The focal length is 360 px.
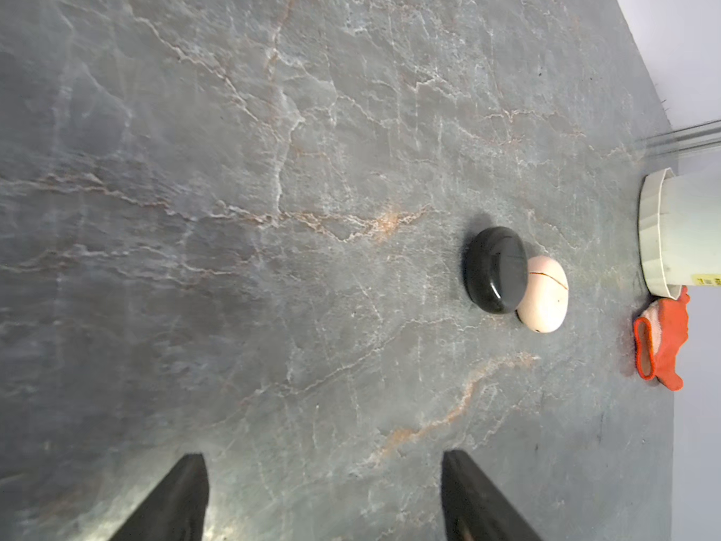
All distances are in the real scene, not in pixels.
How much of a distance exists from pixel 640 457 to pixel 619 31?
18.85 inches

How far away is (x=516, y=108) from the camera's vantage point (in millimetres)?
276

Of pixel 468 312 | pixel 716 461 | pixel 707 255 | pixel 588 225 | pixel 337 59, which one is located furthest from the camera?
pixel 716 461

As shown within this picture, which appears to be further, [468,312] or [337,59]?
[468,312]

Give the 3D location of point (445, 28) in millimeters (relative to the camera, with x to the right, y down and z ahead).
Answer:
(48, -132, 217)

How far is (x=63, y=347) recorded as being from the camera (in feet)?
0.291

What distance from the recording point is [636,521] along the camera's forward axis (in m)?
0.464

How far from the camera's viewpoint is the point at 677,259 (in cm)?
49.2

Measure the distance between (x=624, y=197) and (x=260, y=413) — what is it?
490 millimetres

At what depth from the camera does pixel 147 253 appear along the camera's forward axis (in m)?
0.104

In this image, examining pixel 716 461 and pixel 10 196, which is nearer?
pixel 10 196

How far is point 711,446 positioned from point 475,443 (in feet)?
2.101

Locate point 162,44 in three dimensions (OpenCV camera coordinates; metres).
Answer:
(-0.064, -0.068, 0.109)

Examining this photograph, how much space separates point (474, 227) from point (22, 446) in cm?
22.9

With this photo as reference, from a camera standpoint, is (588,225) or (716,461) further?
(716,461)

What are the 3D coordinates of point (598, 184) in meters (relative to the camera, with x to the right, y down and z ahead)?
(0.239, -0.082, 0.399)

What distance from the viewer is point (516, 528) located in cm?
7.3

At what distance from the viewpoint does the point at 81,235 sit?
9.2cm

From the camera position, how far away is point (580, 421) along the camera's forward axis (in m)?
0.348

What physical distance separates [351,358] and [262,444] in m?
0.051

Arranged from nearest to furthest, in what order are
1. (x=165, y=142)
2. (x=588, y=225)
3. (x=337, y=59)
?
(x=165, y=142) → (x=337, y=59) → (x=588, y=225)

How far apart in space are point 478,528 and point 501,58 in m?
0.274

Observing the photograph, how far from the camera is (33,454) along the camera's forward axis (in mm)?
84
